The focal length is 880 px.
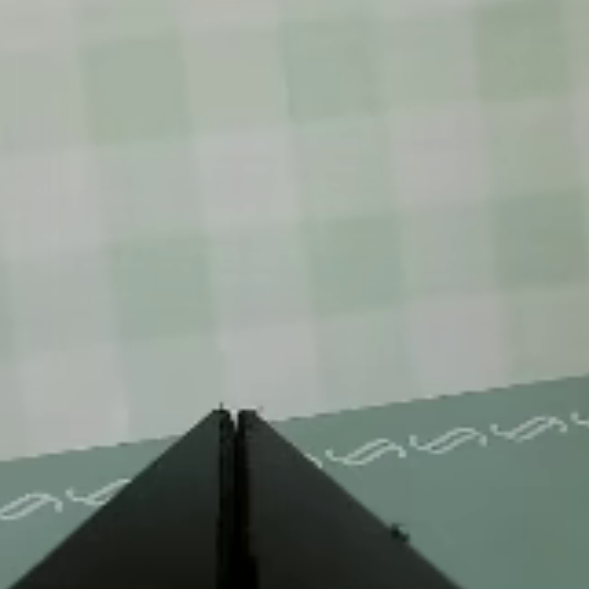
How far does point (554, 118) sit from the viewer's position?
365mm

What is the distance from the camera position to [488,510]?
0.365 metres

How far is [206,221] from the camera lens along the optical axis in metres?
0.344

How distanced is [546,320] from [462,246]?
0.153 feet

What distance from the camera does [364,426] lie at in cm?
35.6

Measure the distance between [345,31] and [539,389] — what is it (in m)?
0.165

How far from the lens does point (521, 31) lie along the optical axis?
0.360m

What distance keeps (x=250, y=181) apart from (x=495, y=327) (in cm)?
11.6

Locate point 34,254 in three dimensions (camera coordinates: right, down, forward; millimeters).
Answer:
(-100, -16, 334)

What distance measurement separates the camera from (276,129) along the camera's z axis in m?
0.347

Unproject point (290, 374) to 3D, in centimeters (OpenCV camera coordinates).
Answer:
(-0.1, 3.2, 35.1)

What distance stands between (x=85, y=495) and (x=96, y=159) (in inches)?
5.17

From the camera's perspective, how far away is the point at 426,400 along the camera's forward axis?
360 millimetres

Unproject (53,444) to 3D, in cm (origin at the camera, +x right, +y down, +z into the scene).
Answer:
(-9.4, 5.8, 33.7)

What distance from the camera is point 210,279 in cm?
34.5

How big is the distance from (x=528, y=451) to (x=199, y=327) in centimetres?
14.5

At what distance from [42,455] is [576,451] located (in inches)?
8.57

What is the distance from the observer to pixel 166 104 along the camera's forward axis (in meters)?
0.339
